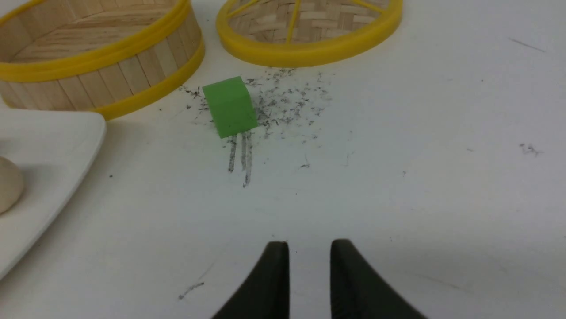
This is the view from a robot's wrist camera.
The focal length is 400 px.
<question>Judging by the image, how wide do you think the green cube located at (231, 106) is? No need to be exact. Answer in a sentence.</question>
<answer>That'd be about 36 mm.</answer>
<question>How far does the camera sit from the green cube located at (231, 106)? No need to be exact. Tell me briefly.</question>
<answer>336 mm from the camera.</answer>
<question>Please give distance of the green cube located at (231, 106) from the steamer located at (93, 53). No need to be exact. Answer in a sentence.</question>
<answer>I'd say 133 mm.</answer>
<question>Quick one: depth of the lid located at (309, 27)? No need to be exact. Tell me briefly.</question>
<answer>Roughly 429 mm.</answer>
